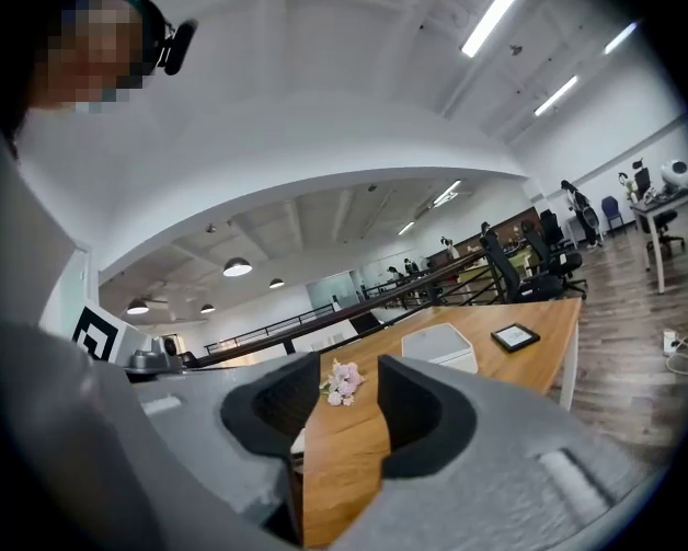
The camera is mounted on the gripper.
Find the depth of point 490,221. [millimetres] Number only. 3907
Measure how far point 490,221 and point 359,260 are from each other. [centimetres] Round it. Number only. 442
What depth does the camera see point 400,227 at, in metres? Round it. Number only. 5.79
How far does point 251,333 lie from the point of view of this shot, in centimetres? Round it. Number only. 484
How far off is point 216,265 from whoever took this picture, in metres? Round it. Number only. 4.11
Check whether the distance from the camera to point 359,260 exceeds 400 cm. yes
